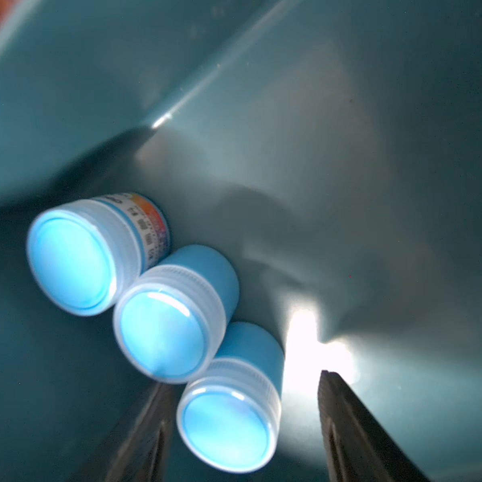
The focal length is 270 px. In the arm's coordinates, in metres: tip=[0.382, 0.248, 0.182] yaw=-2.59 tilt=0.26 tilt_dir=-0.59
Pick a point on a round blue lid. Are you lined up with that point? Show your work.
Round blue lid: pixel (229, 430)
Going straight down, the gripper lands at: (249, 390)
Offset right in the picture ≈ -0.006 m
Offset up in the picture ≈ -0.009 m
Picture right, in the arm's axes = (cos(yaw), sin(yaw)) = (cos(-2.59), sin(-2.59)) = (-0.852, -0.524)
Picture up, in the arm's axes = (-sin(yaw), cos(yaw)) = (0.524, -0.852)
Move = offset right * picture right + offset up * picture up = -0.006 * (-0.852, -0.524) + (-0.009) * (0.524, -0.852) = (0.000, 0.011) m
New position = tip + move = (0.382, 0.248) + (0.000, 0.011) = (0.382, 0.259) m
Length of the move = sqrt(0.000^2 + 0.011^2) = 0.011 m
Lined up (within 0.02 m)? 0.011 < 0.02, so yes
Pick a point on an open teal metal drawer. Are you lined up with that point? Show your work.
Open teal metal drawer: pixel (418, 166)
Going straight down, the gripper lands at: (249, 390)
Offset right in the picture ≈ 0.055 m
Offset up in the picture ≈ 0.072 m
Picture right, in the arm's axes = (cos(yaw), sin(yaw)) = (cos(-2.59), sin(-2.59)) = (-0.852, -0.524)
Picture up, in the arm's axes = (-sin(yaw), cos(yaw)) = (0.524, -0.852)
Move = offset right * picture right + offset up * picture up = 0.055 * (-0.852, -0.524) + 0.072 * (0.524, -0.852) = (-0.009, -0.090) m
New position = tip + move = (0.382, 0.248) + (-0.009, -0.090) = (0.373, 0.158) m
Length of the move = sqrt((-0.009)^2 + (-0.090)^2) = 0.090 m
Lined up (within 0.02 m)? 0.090 >= 0.02, so no
